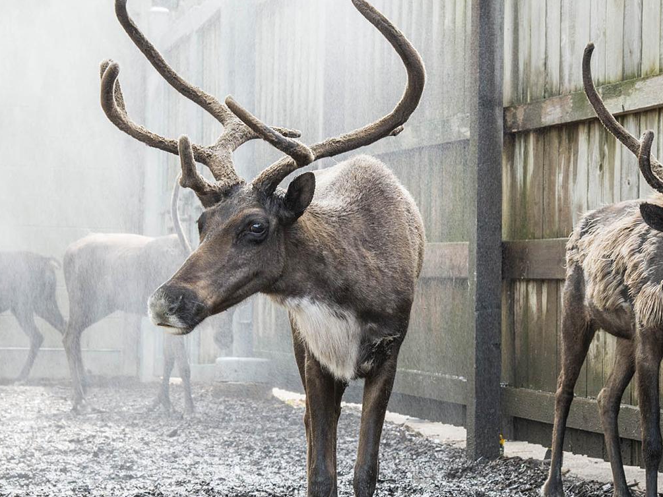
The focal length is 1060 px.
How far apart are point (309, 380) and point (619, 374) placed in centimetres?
180

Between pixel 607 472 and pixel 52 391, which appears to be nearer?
pixel 607 472

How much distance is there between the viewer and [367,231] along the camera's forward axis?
426cm

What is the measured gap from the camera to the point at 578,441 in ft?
19.5

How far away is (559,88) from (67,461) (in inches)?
146

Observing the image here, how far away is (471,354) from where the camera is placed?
6.53 metres

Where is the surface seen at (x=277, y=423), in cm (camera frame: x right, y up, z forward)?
(-41, -133, 801)

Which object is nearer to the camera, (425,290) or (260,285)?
(260,285)

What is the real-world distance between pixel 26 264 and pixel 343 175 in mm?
7051

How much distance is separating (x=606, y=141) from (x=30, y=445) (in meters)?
4.22

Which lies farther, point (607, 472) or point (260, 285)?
point (607, 472)

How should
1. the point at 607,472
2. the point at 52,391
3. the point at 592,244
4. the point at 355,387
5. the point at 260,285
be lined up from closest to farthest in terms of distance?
the point at 260,285, the point at 592,244, the point at 607,472, the point at 355,387, the point at 52,391

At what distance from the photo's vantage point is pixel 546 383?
240 inches

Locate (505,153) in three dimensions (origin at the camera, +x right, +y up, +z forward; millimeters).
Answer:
(1034, 563, 6442)

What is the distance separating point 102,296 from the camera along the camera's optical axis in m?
9.53

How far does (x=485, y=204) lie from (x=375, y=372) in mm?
2457

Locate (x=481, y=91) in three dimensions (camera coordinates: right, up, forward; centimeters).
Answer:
(87, 92, 633)

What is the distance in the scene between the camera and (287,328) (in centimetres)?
922

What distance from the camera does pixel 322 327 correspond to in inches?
155

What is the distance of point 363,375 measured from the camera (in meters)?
4.06

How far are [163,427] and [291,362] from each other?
1556mm

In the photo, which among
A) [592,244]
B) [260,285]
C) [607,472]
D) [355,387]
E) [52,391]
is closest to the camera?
[260,285]

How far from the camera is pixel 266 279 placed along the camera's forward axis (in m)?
3.80
